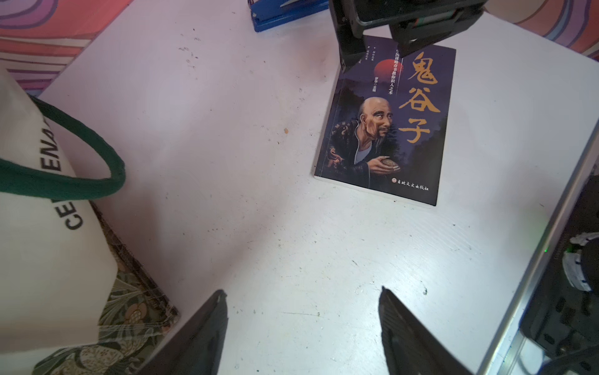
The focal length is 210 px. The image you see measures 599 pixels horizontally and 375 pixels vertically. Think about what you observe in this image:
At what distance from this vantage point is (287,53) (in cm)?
32.2

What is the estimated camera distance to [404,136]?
0.275m

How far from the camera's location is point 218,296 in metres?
0.090

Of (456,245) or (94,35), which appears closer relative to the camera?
(456,245)

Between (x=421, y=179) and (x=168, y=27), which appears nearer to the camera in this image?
(x=421, y=179)

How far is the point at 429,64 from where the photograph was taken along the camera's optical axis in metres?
0.294

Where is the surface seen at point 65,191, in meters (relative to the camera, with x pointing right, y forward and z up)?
(-0.175, 0.156, -0.004)

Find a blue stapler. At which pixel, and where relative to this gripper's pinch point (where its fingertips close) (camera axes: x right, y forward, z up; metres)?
(285, 12), offset (-0.023, 0.232, 0.301)

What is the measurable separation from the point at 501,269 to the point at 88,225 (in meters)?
0.411

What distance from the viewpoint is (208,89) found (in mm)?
320

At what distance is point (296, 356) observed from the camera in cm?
23.2

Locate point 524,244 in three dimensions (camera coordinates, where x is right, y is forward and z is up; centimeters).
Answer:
(25.6, 23.8, -6.3)

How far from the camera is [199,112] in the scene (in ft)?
1.024

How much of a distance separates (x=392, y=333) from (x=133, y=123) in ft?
1.308

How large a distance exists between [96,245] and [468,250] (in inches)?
14.74

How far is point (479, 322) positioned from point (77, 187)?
397 mm

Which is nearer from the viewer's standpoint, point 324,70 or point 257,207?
point 257,207

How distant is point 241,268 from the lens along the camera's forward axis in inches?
10.14
